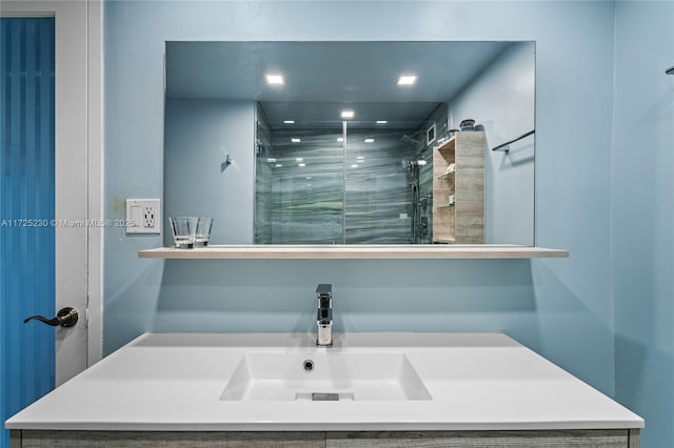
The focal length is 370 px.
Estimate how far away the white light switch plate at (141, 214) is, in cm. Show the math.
Edges: (143, 198), (143, 235)
Physical span ≈ 12.8 cm
Span in pixels = 235 − 198 = 37 px
Distance from the camera = focal length × physical span / span in pixels = 370 × 12.8 / 37 = 128.0 cm
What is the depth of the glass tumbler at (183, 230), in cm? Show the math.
Edges: (183, 216), (183, 248)
Physical span ≈ 10.2 cm
Span in pixels = 248 − 216 = 32 px
Distance from the camera = focal length × physical span / span in pixels = 370 × 10.2 / 32 = 117.9 cm
